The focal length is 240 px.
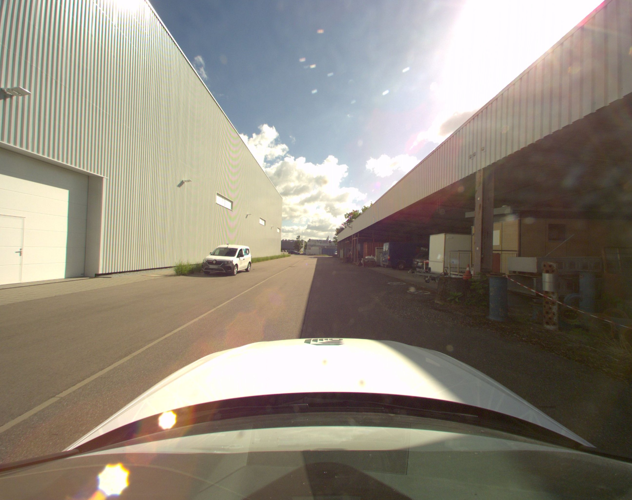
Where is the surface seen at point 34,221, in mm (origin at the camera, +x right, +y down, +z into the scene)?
(-10341, -983, 8559)

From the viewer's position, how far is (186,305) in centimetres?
671

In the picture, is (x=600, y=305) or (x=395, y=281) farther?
(x=395, y=281)

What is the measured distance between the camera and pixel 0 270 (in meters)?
7.67

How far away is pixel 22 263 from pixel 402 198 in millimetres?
16154

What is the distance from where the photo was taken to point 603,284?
4.95 m

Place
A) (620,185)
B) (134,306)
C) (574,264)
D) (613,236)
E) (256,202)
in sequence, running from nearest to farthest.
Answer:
(574,264), (134,306), (613,236), (620,185), (256,202)

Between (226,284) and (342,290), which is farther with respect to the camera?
(226,284)

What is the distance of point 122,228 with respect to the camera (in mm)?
11566

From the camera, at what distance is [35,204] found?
28.1 ft

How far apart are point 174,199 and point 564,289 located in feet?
61.8

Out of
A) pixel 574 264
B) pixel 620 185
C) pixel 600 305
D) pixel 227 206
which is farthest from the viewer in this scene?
pixel 227 206

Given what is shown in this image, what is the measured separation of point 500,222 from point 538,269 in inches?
172

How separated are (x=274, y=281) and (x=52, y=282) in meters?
8.41

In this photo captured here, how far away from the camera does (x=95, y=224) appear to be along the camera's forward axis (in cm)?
1048

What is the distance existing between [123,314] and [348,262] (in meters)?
27.8

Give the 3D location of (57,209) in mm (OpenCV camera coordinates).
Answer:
(-10322, -1530, 9279)

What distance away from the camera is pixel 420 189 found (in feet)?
35.6

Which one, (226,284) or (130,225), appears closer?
(226,284)

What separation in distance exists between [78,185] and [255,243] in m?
26.0

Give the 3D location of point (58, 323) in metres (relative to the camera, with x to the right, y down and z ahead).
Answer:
(-5.30, 1.49, 4.78)

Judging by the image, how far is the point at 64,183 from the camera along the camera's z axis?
9.51 m

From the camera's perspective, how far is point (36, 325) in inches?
181
